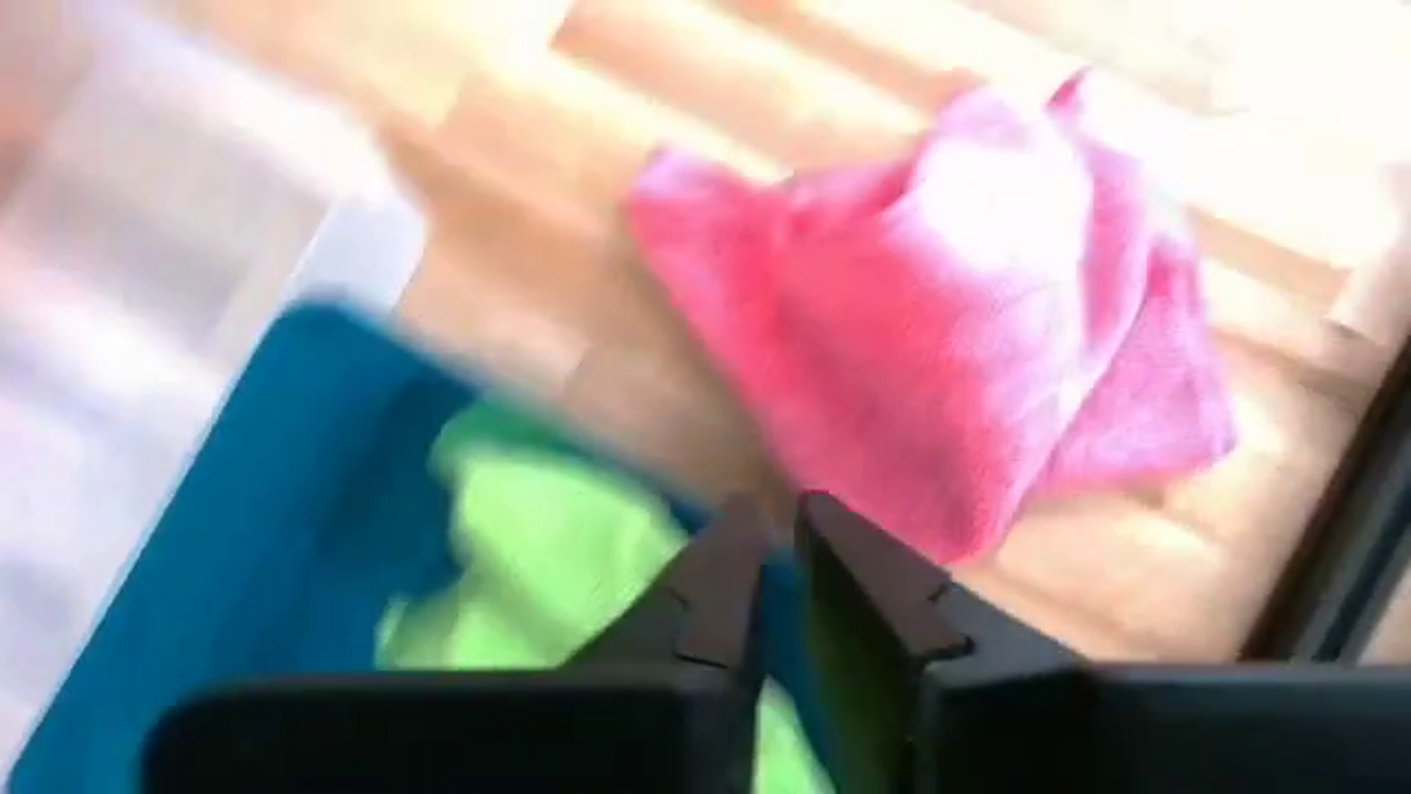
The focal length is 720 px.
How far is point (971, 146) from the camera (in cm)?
24.7
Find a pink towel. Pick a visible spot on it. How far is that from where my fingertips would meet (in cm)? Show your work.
Where the fingertips would meet: at (785, 521), depth ≈ 10.9 cm
Pink towel: at (938, 301), depth ≈ 22.2 cm
Ahead = object depth − fingertip depth = 22.2 − 10.9 = 11.3 cm
Right of the fingertips ≈ 5.9 cm
Down from the fingertips ≈ -4.9 cm
Straight-line distance = √(ahead² + right² + down²) = √(11.3² + 5.9² + (-4.9)²) = 13.7 cm
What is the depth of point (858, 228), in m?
0.234
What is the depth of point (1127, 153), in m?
0.265
